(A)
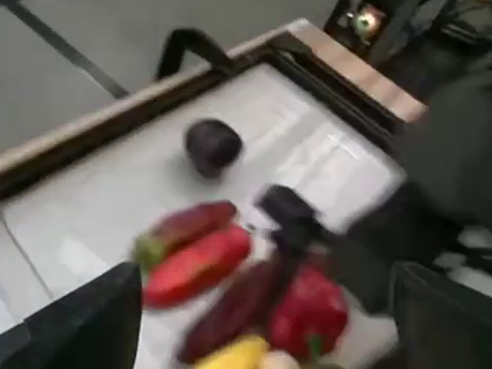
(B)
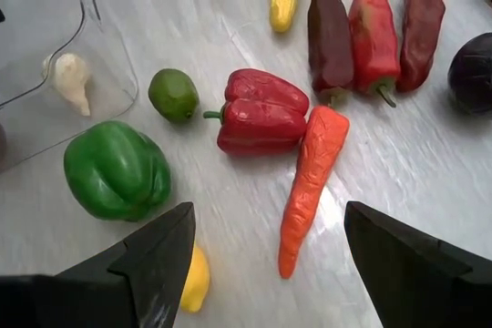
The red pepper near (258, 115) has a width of 68 mm.
